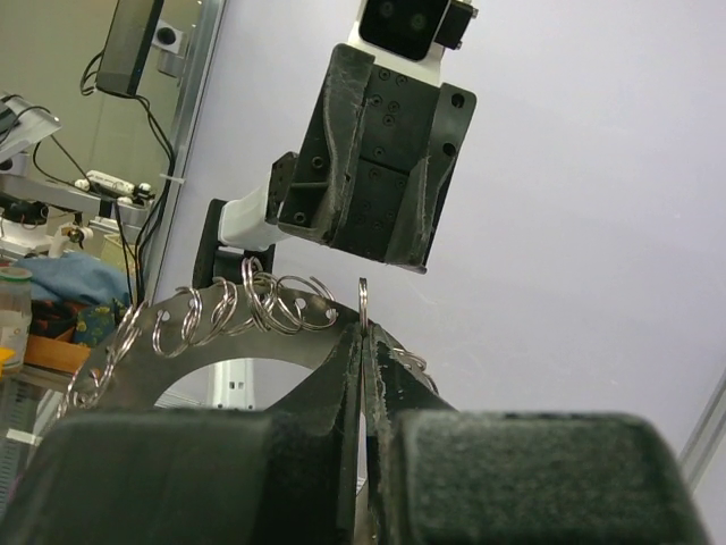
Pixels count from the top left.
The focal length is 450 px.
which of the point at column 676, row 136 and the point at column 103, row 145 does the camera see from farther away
The point at column 103, row 145.
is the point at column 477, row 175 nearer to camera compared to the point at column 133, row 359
Nope.
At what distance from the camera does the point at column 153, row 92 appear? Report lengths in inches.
27.6 in.
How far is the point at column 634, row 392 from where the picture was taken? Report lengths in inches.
31.2 in.
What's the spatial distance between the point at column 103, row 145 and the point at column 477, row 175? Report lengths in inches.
89.2 in.
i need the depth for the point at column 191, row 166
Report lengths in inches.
28.3 in.
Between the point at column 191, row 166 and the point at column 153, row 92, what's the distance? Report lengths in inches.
5.0 in.
